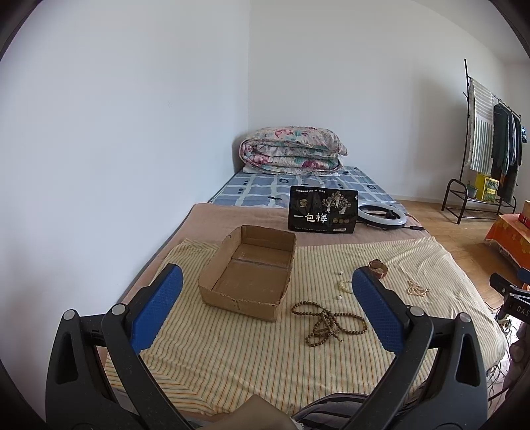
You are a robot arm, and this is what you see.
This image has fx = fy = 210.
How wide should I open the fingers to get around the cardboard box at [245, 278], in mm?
About 188 millimeters, judging by the image.
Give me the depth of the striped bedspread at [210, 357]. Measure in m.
Its depth is about 0.275 meters.
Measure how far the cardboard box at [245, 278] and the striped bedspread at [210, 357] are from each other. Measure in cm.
Roughly 21.5 centimeters.
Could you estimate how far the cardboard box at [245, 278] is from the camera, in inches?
The camera is 18.2 inches from the cardboard box at [245, 278].
